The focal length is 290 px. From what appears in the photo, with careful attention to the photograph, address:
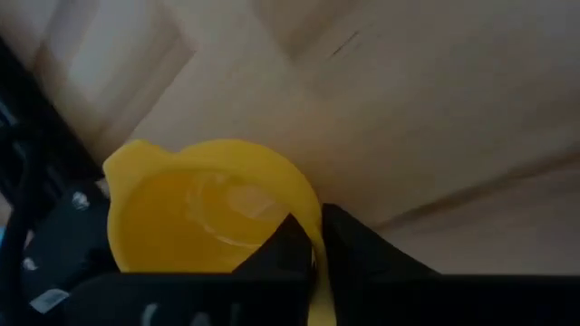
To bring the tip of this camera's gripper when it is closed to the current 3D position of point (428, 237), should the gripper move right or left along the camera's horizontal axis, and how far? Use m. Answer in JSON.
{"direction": "right", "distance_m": 0.038}

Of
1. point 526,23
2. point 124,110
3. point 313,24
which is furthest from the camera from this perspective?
point 124,110

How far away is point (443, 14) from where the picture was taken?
0.08 meters

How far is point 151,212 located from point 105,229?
2.16 inches

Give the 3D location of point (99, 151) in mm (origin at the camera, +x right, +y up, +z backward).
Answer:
(-107, 8, -162)

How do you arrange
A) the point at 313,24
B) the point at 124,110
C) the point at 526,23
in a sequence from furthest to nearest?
1. the point at 124,110
2. the point at 313,24
3. the point at 526,23

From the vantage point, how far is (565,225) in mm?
85

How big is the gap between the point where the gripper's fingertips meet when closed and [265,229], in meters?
0.03

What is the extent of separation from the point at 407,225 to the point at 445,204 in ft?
0.05

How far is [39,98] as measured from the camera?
0.16 metres

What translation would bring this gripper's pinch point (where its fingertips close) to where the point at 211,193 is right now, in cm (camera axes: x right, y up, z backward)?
(-4.4, 0.8, -1.2)

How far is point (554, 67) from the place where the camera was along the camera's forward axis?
7.4 centimetres

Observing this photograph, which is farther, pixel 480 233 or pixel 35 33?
pixel 35 33

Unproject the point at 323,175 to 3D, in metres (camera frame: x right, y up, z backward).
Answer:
(0.012, -0.004, -0.111)

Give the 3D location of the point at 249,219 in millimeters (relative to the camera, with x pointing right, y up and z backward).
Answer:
(-18, -23, -125)

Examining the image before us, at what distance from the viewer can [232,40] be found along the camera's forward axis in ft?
0.35

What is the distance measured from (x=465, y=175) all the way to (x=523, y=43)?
3.9cm

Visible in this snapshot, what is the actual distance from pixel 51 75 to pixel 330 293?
0.18m

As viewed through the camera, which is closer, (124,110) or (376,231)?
(376,231)

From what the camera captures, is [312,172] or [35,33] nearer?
[312,172]

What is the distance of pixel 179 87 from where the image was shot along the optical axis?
0.12 meters

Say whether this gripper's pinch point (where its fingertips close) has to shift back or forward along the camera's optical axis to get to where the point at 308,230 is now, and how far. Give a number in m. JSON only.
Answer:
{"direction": "back", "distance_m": 0.029}

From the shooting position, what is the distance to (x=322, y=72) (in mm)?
98

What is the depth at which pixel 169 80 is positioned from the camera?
0.12 m

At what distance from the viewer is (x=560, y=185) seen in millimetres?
82

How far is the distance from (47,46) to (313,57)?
0.14 m

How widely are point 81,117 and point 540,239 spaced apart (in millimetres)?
209
